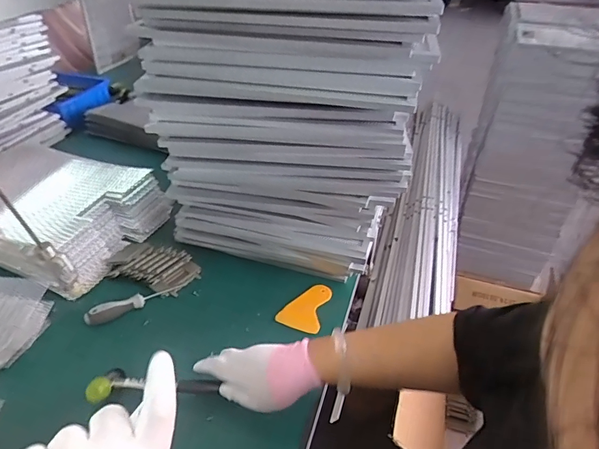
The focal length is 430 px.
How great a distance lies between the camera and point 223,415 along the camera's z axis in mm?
550

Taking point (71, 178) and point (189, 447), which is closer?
point (189, 447)

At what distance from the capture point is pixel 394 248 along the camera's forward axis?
1.04 metres

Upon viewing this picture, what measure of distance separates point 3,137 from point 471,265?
5.121 ft

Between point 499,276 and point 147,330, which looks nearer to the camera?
point 147,330

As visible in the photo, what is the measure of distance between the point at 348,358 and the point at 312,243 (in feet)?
0.80

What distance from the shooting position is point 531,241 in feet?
5.12

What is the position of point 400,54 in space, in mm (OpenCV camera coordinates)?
(113, -190, 476)

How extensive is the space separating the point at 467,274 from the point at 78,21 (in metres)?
1.77

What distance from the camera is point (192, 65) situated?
0.53 metres

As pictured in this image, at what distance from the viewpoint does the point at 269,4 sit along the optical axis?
461mm

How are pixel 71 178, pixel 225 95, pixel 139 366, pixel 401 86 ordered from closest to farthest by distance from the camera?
1. pixel 401 86
2. pixel 225 95
3. pixel 139 366
4. pixel 71 178

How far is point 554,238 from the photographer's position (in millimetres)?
1529

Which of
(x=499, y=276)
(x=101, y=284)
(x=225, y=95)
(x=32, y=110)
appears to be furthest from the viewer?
(x=499, y=276)

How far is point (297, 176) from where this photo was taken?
0.61 meters

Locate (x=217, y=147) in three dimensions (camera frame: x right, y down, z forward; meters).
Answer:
(-0.113, -0.106, 0.586)

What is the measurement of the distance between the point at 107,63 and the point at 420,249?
1.29m

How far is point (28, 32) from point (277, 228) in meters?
0.77

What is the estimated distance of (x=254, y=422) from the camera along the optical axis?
53.8 cm

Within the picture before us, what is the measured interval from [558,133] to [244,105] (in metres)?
1.17

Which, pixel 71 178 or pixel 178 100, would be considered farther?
pixel 71 178

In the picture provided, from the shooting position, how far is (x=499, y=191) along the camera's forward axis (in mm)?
1482

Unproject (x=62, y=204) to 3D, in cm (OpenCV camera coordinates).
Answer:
(-44.0, -3.8, 78.9)
